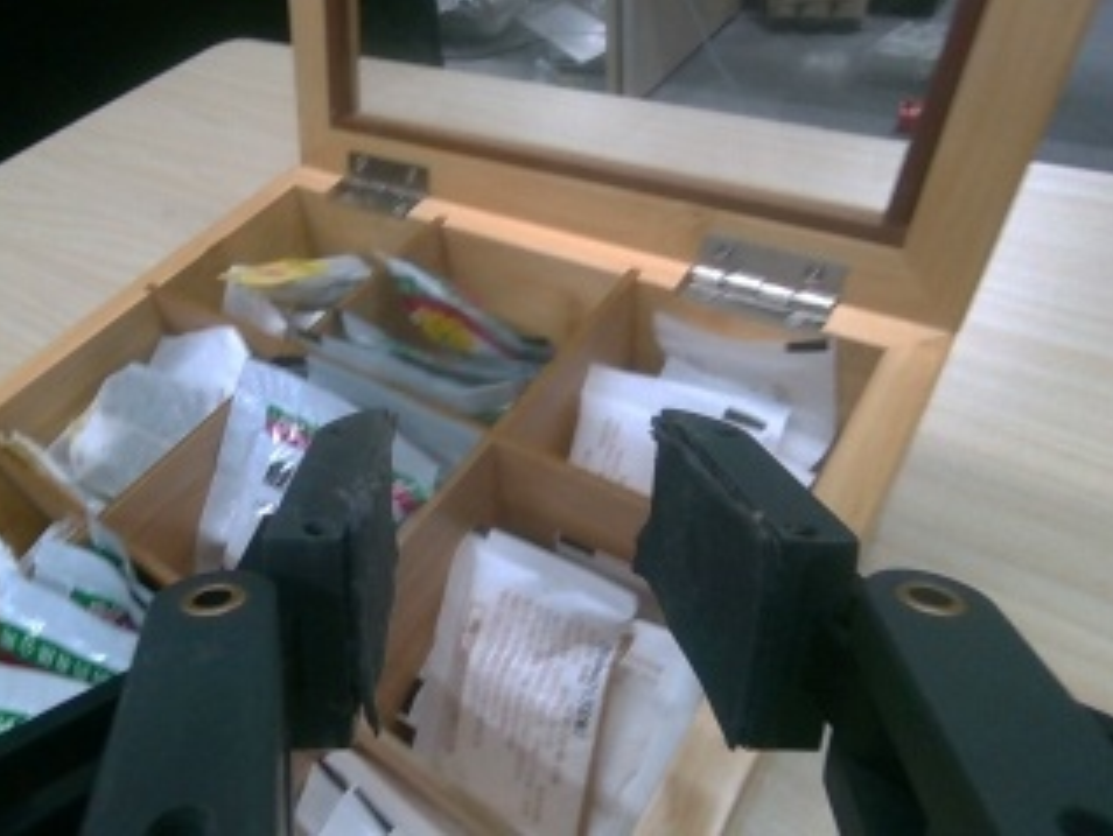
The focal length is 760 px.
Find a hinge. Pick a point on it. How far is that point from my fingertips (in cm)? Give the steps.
Where the fingertips would meet: pixel (514, 461), depth ≈ 11.2 cm
Hinge: pixel (750, 278), depth ≈ 20.5 cm
Ahead = object depth - fingertip depth = 20.5 - 11.2 = 9.3 cm
Right of the fingertips ≈ 7.1 cm
Down from the fingertips ≈ -4.4 cm
Distance = sqrt(ahead^2 + right^2 + down^2) = sqrt(9.3^2 + 7.1^2 + (-4.4)^2) = 12.5 cm
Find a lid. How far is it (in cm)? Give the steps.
Location: (652, 176)
Edge pixels: (306, 162), (1027, 162)
Apparent span = 1027 - 306 = 721 px
True span ≈ 22.4 cm
Depth = focal length * true span / apparent span = 760 * 22.4 / 721 = 23.6 cm
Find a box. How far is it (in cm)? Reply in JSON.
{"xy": [586, 236], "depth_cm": 23.1}
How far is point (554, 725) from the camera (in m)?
0.161
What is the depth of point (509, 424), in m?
0.184
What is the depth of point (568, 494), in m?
0.179
